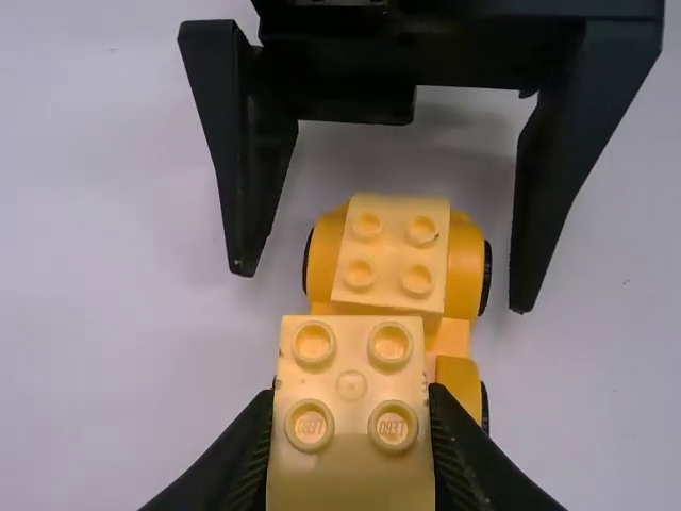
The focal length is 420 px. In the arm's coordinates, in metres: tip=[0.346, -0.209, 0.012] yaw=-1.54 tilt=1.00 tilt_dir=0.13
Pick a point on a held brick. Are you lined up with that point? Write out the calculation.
Held brick: pixel (352, 425)
Where the gripper would land if lowered straight down: (351, 410)
Offset right in the picture: about 0.001 m
Offset up in the picture: about -0.005 m
Picture right, in the arm's axes = (cos(yaw), sin(yaw)) = (cos(-1.54), sin(-1.54)) = (0.031, -1.000)
Picture up, in the arm's axes = (-sin(yaw), cos(yaw)) = (1.000, 0.031)
Move = offset right * picture right + offset up * picture up = 0.001 * (0.031, -1.000) + (-0.005) * (1.000, 0.031) = (-0.005, -0.001) m
Goal = tip + move = (0.346, -0.209) + (-0.005, -0.001) = (0.341, -0.210) m
Length of the move = sqrt((-0.005)^2 + (-0.001)^2) = 0.005 m
Lined up (within 0.02 m)? 0.005 < 0.02, so yes
